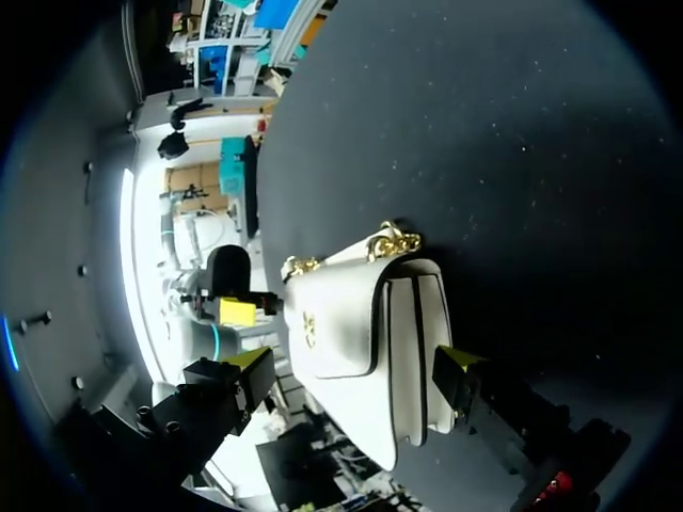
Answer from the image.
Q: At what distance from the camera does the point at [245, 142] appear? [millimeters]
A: 1182
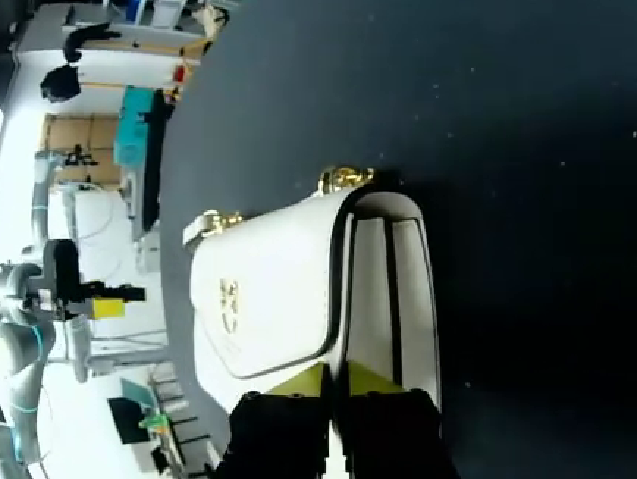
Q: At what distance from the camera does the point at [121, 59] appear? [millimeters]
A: 2421
